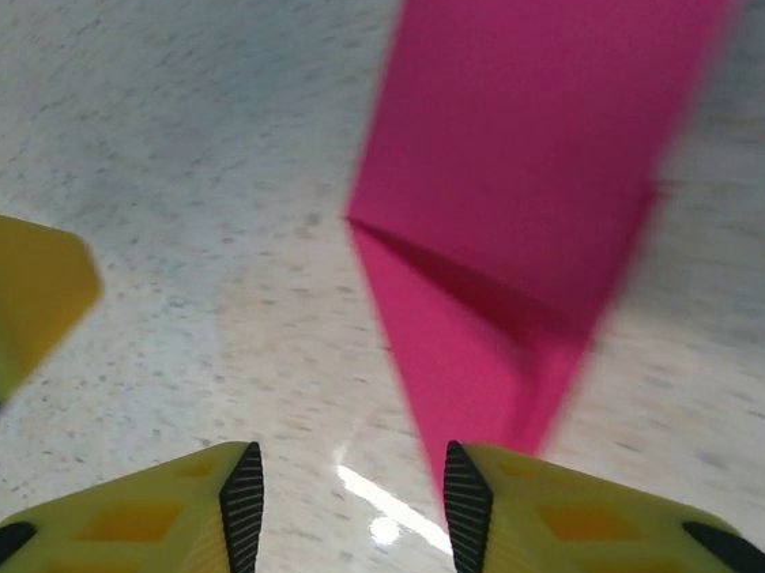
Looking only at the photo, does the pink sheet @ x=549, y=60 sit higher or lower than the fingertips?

higher

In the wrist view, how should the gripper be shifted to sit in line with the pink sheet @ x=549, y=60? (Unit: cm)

right by 6.2 cm / up by 5.8 cm

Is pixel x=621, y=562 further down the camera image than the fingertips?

yes

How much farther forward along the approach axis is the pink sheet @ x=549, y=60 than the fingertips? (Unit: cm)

11.0 cm

